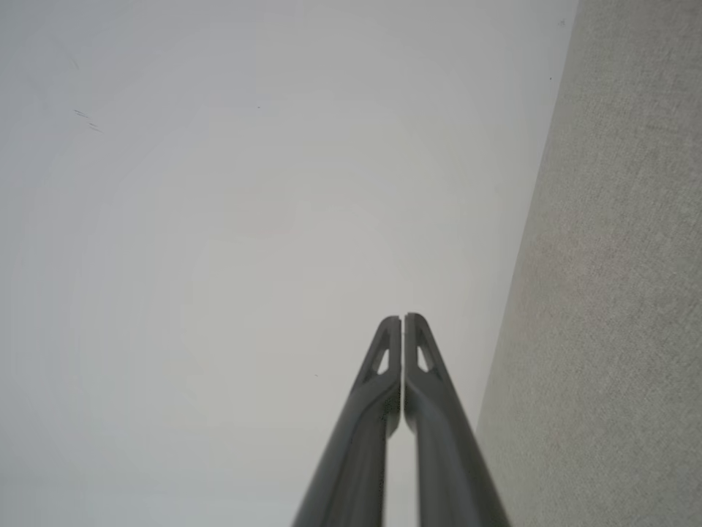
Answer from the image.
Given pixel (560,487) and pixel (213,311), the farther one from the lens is pixel (213,311).
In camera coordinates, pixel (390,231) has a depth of 55.1 cm.
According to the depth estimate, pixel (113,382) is 69.2 cm from the camera.
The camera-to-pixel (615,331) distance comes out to 20.3 cm.
